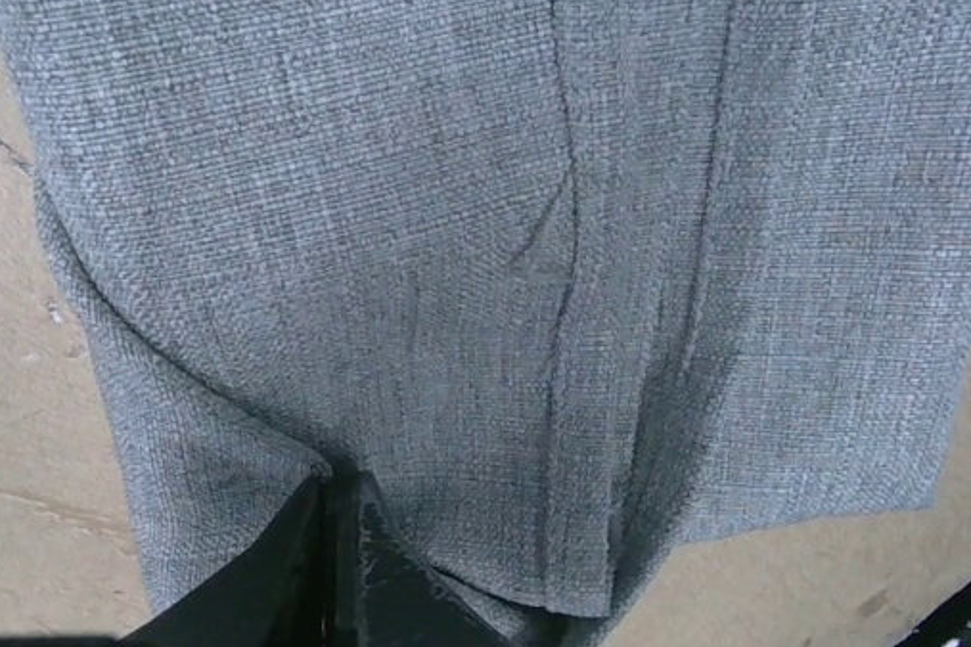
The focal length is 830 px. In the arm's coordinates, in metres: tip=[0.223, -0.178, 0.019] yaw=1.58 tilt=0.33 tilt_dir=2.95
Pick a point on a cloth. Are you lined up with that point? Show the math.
Cloth: pixel (525, 175)
Spot straight below the gripper: (339, 461)
Offset right in the image ≈ 0.030 m
Offset up in the image ≈ 0.056 m
Image right, in the arm's axes = (cos(yaw), sin(yaw)) = (cos(1.58), sin(1.58)) = (-0.009, 1.000)
Image up, in the arm's axes = (-sin(yaw), cos(yaw)) = (-1.000, -0.009)
Move = offset right × image right + offset up × image up = 0.030 × (-0.009, 1.000) + 0.056 × (-1.000, -0.009) = (-0.056, 0.029) m
Goal = tip + move = (0.223, -0.178) + (-0.056, 0.029) = (0.167, -0.149) m
Distance to move = √((-0.056)² + 0.029²) = 0.063 m
Lined up (within 0.02 m)? 0.063 ≥ 0.02, so no
